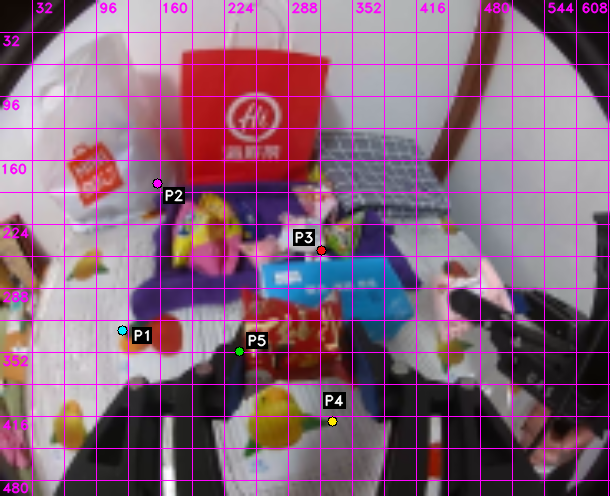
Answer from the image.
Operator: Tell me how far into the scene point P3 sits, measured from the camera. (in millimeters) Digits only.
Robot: 334
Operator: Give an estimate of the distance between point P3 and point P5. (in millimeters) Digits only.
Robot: 259
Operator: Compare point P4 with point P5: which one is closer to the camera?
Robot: point P5
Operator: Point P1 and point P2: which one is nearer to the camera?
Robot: point P1
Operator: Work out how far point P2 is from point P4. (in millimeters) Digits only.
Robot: 413
